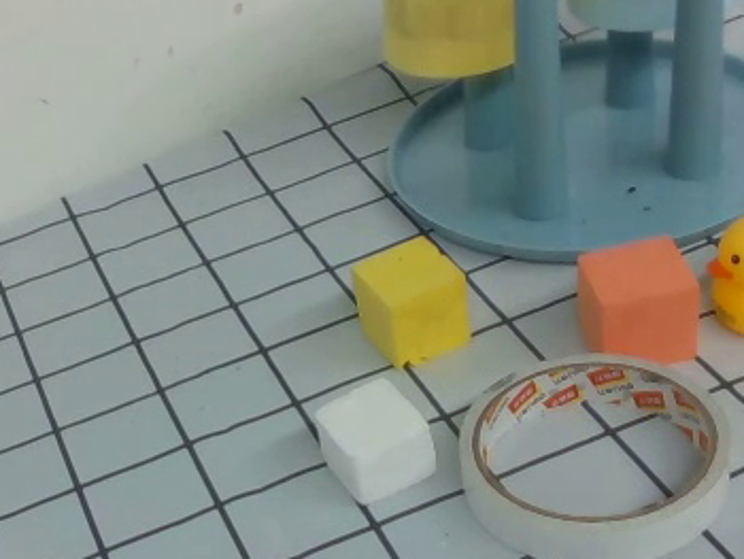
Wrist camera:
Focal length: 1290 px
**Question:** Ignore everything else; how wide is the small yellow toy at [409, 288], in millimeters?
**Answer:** 47

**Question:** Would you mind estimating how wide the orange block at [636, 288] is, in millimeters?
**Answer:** 45

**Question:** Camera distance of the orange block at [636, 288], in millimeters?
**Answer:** 492

